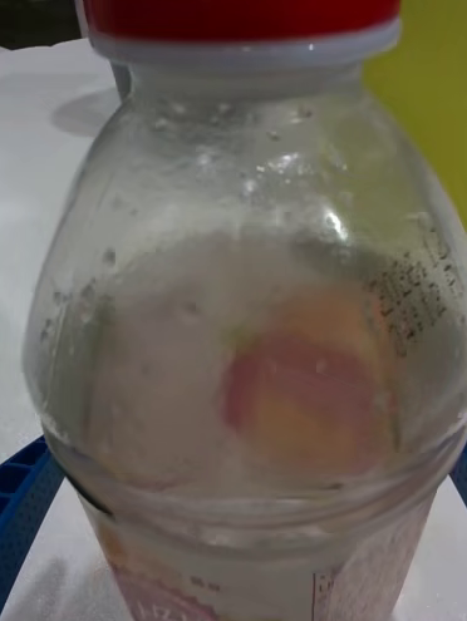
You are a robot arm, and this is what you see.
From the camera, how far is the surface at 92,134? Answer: roughly 56.5 cm
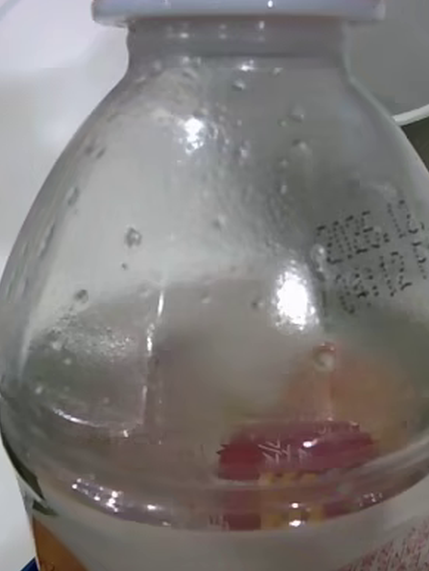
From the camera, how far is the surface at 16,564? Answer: roughly 44.5 cm
